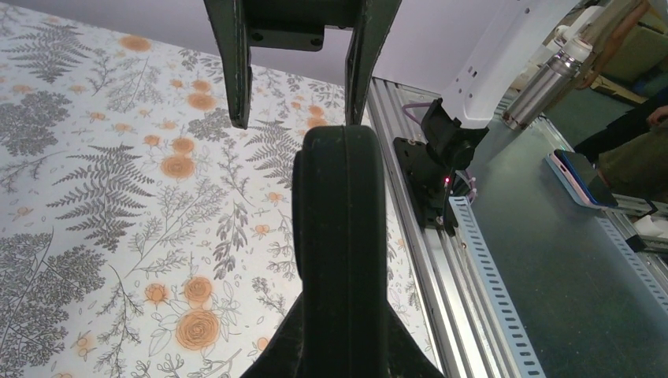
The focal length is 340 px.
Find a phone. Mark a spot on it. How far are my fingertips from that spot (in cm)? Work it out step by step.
Where the fingertips would meet: pixel (341, 311), depth ≈ 9.5 cm
Phone: pixel (576, 163), depth ≈ 76.7 cm
Ahead = object depth − fingertip depth = 76.7 − 9.5 = 67.2 cm
Right of the fingertips ≈ 54.6 cm
Down from the fingertips ≈ -9.1 cm
Straight-line distance = √(ahead² + right² + down²) = √(67.2² + 54.6² + (-9.1)²) = 87.1 cm
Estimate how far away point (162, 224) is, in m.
0.389
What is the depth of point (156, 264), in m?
0.357
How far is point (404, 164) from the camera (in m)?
0.597
